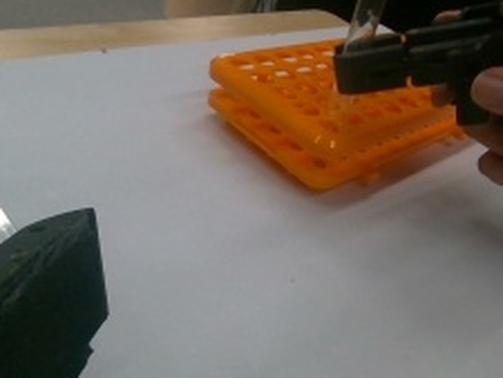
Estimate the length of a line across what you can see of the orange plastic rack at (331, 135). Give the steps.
Actual size ≈ 14.9 cm
Opposite edges: (222, 56), (399, 156)
Size in the image = √((399 - 222)² + (156 - 56)²) = 203 px
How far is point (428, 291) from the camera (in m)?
0.285
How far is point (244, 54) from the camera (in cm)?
36.1
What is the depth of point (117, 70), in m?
0.401
